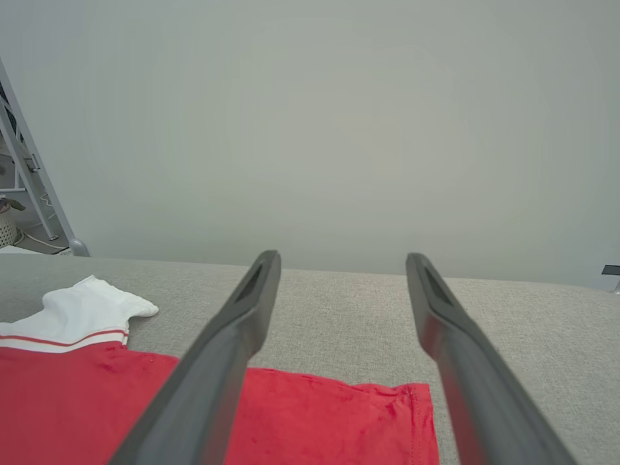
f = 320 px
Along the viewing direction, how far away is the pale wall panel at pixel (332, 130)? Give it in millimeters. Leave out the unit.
517
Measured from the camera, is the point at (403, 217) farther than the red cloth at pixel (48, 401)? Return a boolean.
true
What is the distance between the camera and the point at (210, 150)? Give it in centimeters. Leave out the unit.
59.6
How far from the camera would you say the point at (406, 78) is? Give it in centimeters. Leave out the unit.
45.3
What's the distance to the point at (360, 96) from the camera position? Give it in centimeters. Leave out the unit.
48.2
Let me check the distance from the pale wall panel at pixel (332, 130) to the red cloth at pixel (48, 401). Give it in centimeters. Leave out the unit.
46.8
